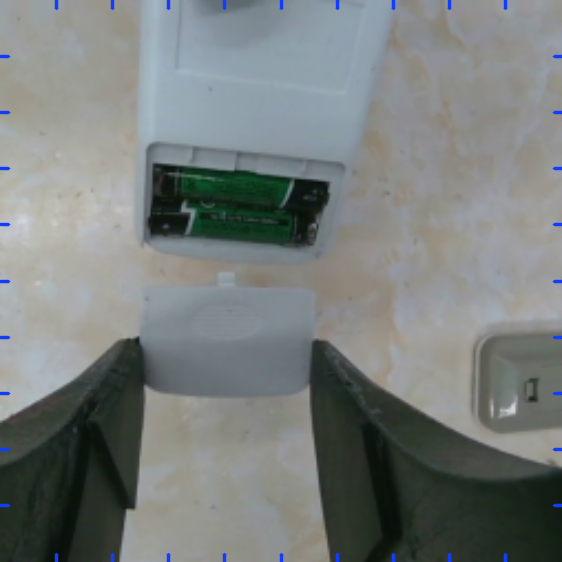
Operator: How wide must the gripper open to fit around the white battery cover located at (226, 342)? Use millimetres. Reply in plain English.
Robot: The white battery cover located at (226, 342) is approximately 49 mm in width.
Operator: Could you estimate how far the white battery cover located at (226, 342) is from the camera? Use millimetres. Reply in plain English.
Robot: Measured from the camera, the white battery cover located at (226, 342) is 143 mm away.
